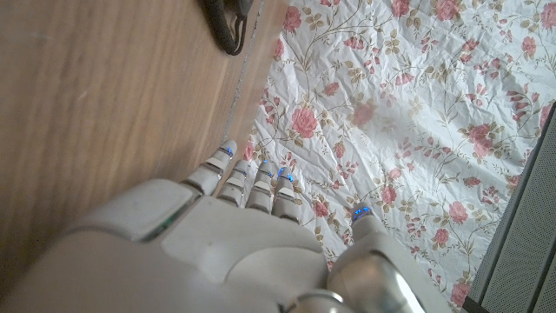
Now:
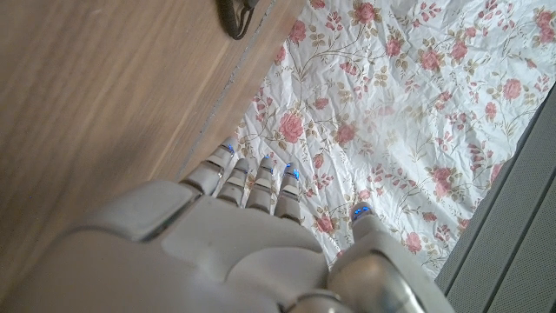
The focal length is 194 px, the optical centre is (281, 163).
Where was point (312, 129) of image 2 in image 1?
[326, 118]
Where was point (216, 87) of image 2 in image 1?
[224, 109]
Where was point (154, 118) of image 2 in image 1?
[170, 168]
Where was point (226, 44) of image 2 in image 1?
[225, 63]
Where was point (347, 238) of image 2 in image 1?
[384, 223]
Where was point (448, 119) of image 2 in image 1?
[478, 70]
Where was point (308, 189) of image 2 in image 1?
[334, 181]
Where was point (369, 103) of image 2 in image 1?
[384, 75]
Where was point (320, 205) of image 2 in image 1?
[349, 195]
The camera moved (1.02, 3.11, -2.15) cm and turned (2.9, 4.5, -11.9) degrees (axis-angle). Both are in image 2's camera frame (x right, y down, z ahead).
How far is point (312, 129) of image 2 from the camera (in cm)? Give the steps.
Same point in image 1: (326, 118)
Lens distortion: small
Without the rotation = (326, 118) rotated by (-2.9, -4.5, 11.9) degrees = (317, 137)
Disparity in y = 137 − 129 = 8 px, too small to triangulate
Depth ≈ 60.8 cm
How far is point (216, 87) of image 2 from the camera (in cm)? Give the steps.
Same point in image 1: (224, 109)
Lens distortion: small, but non-square pixels can throw off triangulation
Depth ≈ 28.6 cm
